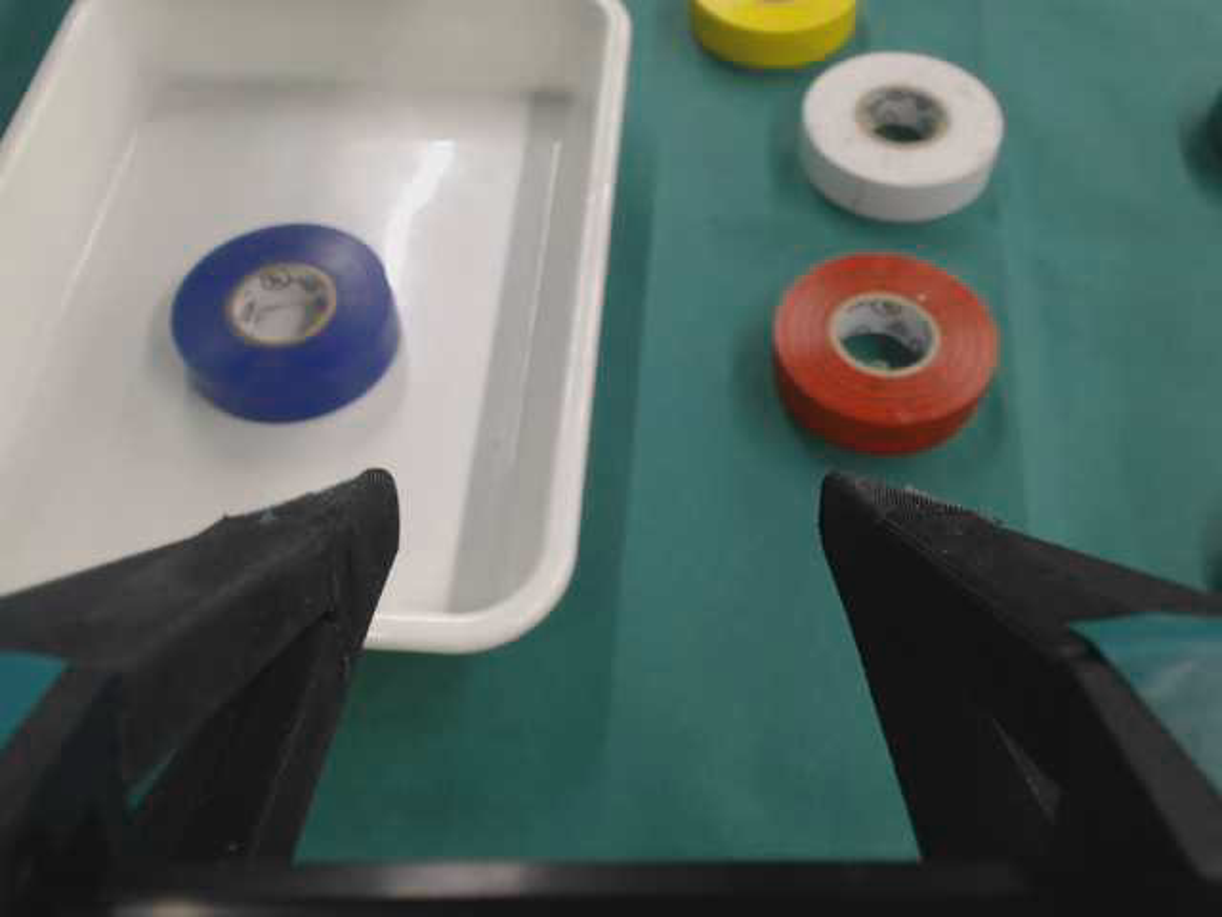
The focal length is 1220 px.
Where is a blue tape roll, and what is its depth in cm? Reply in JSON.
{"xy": [287, 319], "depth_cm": 42.5}
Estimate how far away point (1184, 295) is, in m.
0.439
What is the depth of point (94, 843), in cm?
9.1
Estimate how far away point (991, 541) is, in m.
0.124
